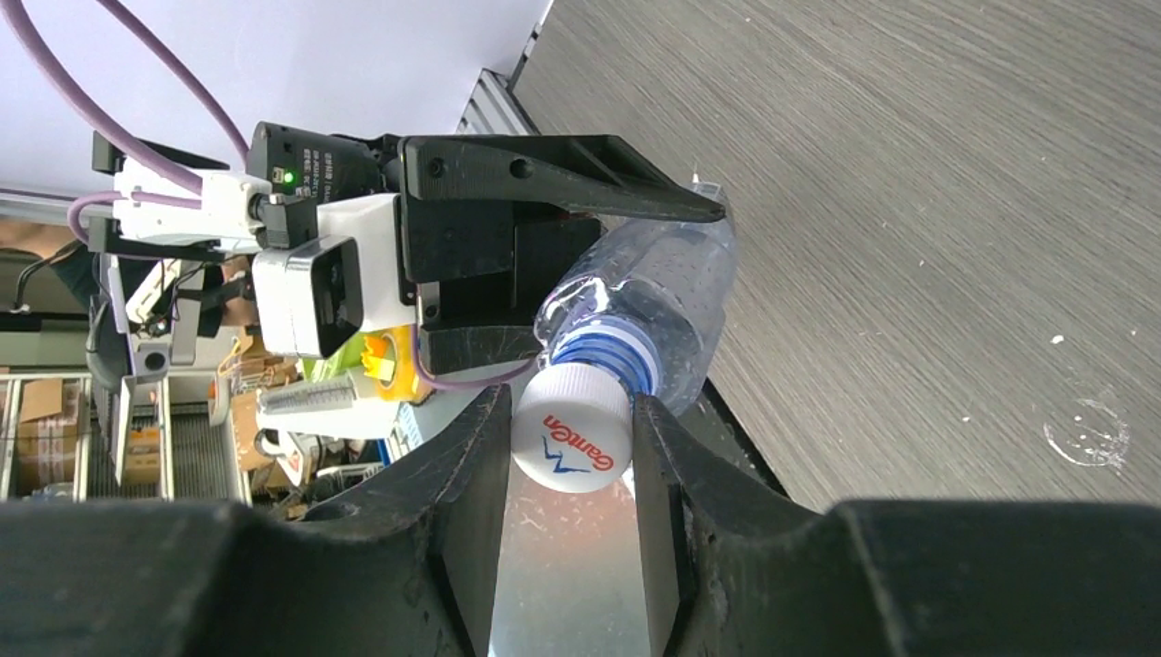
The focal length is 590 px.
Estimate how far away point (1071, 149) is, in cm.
30.2
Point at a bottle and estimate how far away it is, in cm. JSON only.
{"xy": [638, 284], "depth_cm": 19.8}
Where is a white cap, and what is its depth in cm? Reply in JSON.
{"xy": [570, 418], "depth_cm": 14.2}
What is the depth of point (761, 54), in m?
0.448
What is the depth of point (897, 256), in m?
0.368
